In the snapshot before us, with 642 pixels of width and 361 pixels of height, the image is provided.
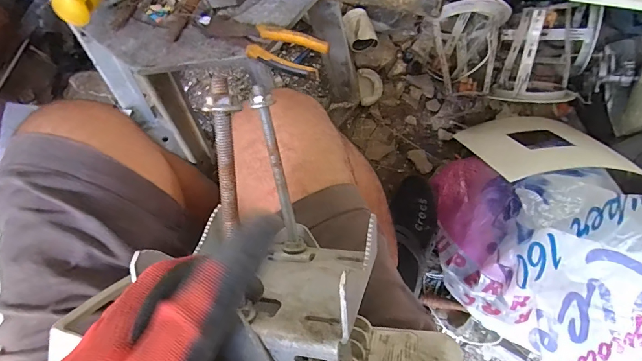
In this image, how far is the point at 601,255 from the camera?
518mm

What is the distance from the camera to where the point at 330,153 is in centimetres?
38.4

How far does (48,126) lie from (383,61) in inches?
27.80

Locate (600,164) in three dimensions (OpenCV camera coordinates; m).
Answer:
(0.462, -0.027, 0.622)

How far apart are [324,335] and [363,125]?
28.36 inches

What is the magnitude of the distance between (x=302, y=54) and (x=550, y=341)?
2.447ft

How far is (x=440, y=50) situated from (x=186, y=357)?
802 millimetres

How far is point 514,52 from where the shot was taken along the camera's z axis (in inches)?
31.48

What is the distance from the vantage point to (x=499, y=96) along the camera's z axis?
75.6 centimetres

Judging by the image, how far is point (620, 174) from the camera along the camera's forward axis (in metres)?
0.692

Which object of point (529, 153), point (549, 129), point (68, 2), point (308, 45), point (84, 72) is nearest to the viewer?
point (68, 2)

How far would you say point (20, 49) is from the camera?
896 mm

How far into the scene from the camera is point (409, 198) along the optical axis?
0.779 m

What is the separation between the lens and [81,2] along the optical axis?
0.326m

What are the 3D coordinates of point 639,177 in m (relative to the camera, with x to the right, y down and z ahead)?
(0.561, -0.006, 0.662)

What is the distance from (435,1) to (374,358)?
38.6 cm

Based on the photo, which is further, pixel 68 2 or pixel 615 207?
pixel 615 207

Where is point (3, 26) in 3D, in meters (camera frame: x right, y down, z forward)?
(-0.790, -0.382, 0.924)

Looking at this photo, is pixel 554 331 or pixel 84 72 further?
pixel 84 72

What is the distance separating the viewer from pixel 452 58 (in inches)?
33.66

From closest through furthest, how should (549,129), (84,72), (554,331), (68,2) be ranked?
(68,2) → (554,331) → (549,129) → (84,72)

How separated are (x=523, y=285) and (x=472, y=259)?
0.118 metres

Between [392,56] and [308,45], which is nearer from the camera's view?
[308,45]
